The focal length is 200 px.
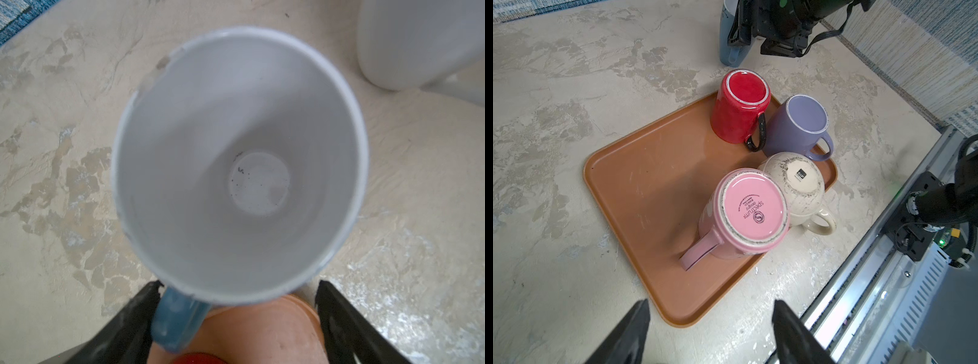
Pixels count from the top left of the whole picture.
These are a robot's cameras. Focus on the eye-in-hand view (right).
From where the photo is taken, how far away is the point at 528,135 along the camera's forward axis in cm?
28.1

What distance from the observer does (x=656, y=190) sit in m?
0.308

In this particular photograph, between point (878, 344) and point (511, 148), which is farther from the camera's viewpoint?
point (878, 344)

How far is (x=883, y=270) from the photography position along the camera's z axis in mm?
381

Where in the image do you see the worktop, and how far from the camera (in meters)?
[526, 126], 0.285 meters

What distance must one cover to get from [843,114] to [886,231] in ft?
0.818

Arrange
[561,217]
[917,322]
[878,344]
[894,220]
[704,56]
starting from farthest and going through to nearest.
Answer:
[704,56]
[894,220]
[917,322]
[878,344]
[561,217]

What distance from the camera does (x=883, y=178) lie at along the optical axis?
45.8cm

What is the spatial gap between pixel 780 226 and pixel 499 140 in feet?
1.373

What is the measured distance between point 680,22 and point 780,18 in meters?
0.305

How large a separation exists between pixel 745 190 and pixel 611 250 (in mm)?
203

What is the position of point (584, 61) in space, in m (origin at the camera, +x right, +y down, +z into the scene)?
(-0.292, -0.218, 0.356)

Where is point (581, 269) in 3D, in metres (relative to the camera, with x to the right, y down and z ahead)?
(-0.202, 0.107, 0.247)

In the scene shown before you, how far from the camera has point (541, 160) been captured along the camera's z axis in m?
0.275

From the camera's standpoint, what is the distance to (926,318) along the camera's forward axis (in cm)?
36.6

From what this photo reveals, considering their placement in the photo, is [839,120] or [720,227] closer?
[720,227]

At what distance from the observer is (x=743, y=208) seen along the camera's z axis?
8.55 inches

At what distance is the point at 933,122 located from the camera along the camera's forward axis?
0.594m
